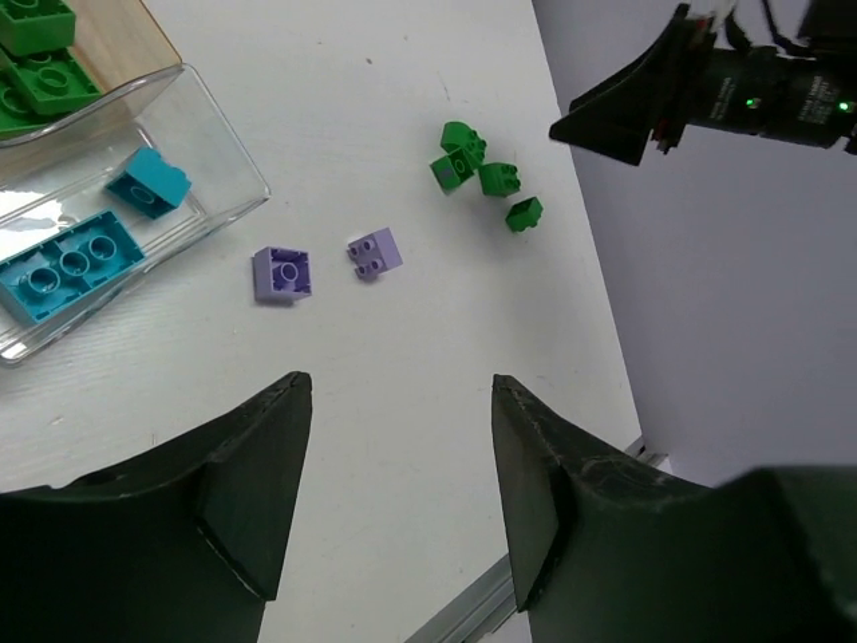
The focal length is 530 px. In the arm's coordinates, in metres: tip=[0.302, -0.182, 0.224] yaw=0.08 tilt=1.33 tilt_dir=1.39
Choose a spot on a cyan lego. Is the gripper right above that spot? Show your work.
Cyan lego: at (43, 280)
Going straight down, the gripper lands at: (134, 442)
Gap right in the picture ≈ -0.061 m
Gap up in the picture ≈ 0.072 m
Picture right, in the arm's axes = (cos(yaw), sin(yaw)) = (cos(0.08), sin(0.08)) = (0.997, 0.080)
Picture up, in the arm's axes = (-sin(yaw), cos(yaw)) = (-0.080, 0.997)
Move = gap right · picture right + gap up · picture up = -0.061 · (0.997, 0.080) + 0.072 · (-0.080, 0.997) = (-0.067, 0.067) m
Goal = tip + move = (0.302, -0.182) + (-0.067, 0.067) = (0.235, -0.115) m
Length of the move = √((-0.067)² + 0.067²) = 0.095 m
Lined up (within 0.02 m)? 0.095 ≥ 0.02, so no
